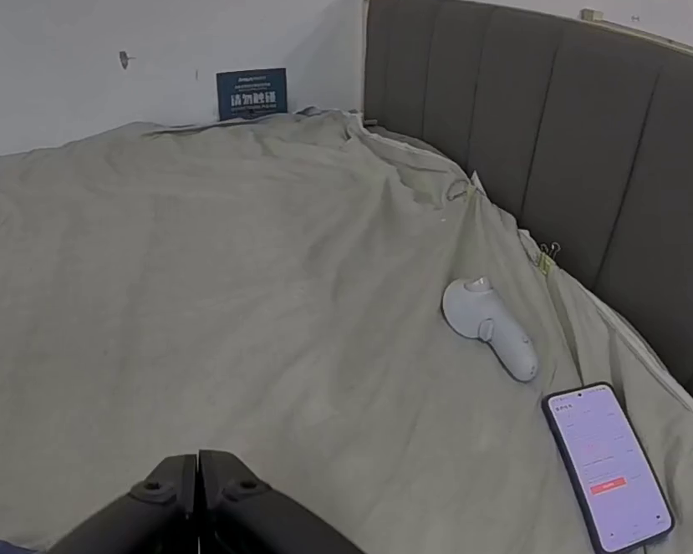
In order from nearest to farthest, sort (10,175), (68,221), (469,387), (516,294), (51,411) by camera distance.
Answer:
1. (51,411)
2. (469,387)
3. (516,294)
4. (68,221)
5. (10,175)

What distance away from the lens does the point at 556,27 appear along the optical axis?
0.516 meters

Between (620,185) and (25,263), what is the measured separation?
722mm

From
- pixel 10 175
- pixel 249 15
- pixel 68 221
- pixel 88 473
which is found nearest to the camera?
pixel 88 473

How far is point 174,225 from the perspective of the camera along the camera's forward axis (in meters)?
0.619

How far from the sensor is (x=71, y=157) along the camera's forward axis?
2.791 feet

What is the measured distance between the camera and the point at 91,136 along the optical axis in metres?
0.974

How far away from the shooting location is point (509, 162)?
2.117 ft

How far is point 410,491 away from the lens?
1.148 ft

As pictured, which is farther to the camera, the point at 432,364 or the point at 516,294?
the point at 516,294

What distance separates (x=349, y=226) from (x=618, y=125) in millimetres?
356

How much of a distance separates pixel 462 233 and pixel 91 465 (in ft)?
1.660

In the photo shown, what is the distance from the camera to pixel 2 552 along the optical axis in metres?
0.236

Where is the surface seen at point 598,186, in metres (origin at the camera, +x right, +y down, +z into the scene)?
(0.291, -0.094, 0.498)

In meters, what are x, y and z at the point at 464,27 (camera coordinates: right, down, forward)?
(0.209, -0.385, 0.688)

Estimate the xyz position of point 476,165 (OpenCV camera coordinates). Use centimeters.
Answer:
(20.8, -16.8, 72.2)

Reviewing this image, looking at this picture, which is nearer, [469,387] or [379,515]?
[379,515]

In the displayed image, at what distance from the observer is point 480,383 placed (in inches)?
17.45

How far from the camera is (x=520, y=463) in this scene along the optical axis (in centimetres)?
37.6

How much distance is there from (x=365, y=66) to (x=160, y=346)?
866 millimetres

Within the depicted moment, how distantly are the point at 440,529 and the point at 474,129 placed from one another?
576mm

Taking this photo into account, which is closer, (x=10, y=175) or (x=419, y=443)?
(x=419, y=443)

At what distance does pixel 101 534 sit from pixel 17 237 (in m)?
0.669
